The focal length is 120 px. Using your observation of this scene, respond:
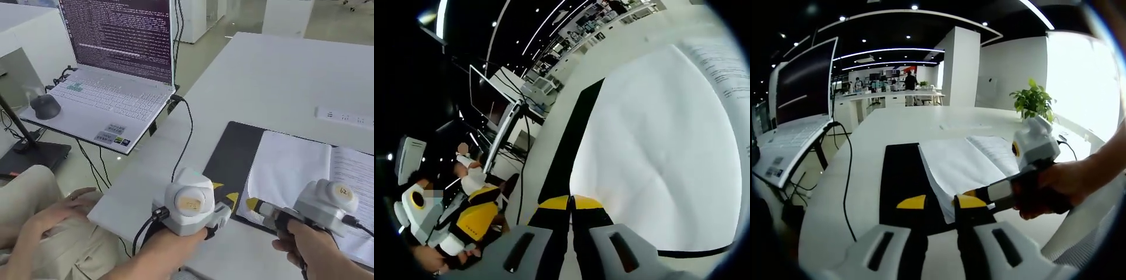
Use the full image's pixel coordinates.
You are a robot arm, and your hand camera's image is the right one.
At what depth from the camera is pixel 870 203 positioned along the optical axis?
0.632 ft

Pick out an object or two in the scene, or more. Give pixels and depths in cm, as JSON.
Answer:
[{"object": "turned white page", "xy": [953, 166], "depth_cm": 31.8}, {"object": "potted plant", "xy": [1034, 100], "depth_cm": 66.8}]

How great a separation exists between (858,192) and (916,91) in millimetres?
3262

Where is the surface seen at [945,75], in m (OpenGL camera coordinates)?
(0.135, 1.668, -2.881)

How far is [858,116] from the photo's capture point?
2.605 metres

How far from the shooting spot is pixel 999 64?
2700 mm

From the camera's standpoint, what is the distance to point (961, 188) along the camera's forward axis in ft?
0.819

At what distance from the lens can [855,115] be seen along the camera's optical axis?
2.191 m

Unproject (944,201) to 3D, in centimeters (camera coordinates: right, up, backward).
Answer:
(0.8, -12.0, -21.8)

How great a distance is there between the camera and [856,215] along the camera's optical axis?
15.7 cm

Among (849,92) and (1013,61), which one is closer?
(1013,61)

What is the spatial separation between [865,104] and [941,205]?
3.443 metres

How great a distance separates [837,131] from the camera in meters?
2.063

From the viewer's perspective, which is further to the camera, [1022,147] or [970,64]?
[970,64]

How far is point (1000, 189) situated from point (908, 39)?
17.538ft

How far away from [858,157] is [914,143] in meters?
0.203

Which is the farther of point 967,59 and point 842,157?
point 967,59

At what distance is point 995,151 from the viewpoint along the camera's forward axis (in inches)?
15.47
